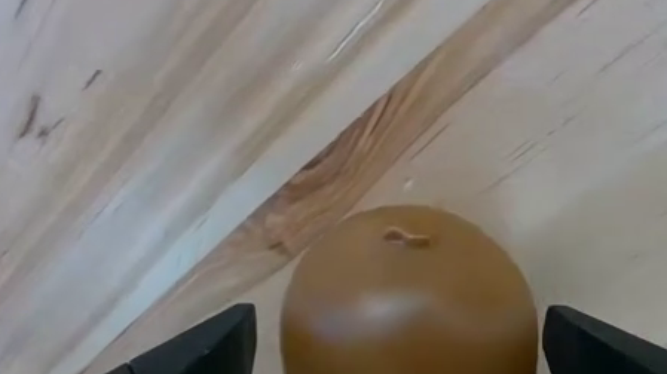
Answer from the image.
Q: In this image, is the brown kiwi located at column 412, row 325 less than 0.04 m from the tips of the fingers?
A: Yes
